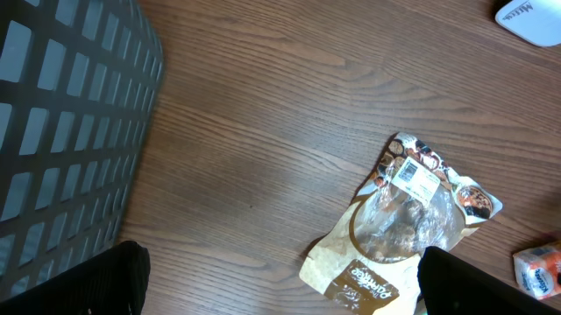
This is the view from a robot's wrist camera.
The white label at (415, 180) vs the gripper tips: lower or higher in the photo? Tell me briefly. In the photo, the white label at (415, 180) appears higher than the gripper tips.
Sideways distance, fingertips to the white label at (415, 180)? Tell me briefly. That's 16.3cm to the right.
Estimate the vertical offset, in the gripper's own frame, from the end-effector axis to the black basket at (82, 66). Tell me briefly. Move the gripper 4.6cm up.
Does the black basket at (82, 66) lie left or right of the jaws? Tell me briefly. Left, I think.
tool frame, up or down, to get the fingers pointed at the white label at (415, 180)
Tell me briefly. Go down.
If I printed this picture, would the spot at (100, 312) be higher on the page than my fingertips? No.
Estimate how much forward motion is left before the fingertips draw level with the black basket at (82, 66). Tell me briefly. It's 11.9cm.
